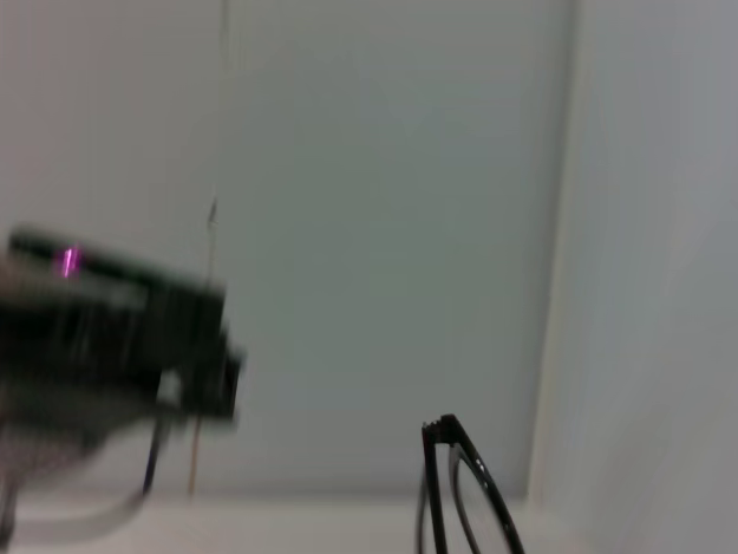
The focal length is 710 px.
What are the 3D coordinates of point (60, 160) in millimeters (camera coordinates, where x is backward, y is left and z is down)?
(-697, 296, -112)

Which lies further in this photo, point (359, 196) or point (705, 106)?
point (359, 196)

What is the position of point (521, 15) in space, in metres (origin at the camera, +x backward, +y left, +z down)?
(-0.744, -0.157, -0.270)

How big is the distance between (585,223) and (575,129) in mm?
100

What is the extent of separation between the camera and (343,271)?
758mm

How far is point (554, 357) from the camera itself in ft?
2.46

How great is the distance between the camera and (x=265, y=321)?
2.481 feet

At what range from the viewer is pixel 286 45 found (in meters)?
0.72

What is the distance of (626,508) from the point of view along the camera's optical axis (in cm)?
62.6

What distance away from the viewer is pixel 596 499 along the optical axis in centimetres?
66.7

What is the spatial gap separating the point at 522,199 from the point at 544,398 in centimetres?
21.7

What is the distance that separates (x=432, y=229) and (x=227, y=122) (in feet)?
0.78

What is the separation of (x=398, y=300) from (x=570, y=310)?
7.06 inches

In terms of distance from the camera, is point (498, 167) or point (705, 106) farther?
point (498, 167)

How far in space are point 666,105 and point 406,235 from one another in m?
0.28

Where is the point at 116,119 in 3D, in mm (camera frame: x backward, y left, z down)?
(-700, 244, -152)

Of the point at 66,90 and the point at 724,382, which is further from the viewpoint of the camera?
the point at 66,90

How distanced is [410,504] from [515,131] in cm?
42.1

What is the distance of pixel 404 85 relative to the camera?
0.74 m

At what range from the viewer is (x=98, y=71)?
693 mm

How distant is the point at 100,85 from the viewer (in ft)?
2.28
